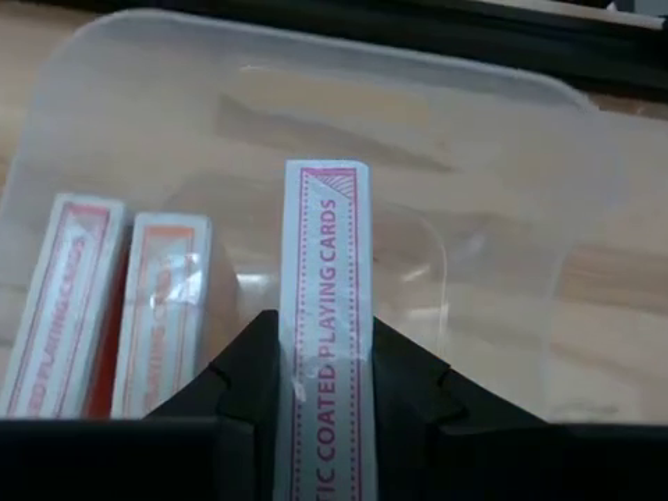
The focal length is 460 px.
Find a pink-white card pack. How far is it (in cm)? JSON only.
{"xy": [326, 471], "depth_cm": 8.0}
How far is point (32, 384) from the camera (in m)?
0.10
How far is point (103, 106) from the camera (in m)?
0.20
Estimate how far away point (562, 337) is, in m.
0.18
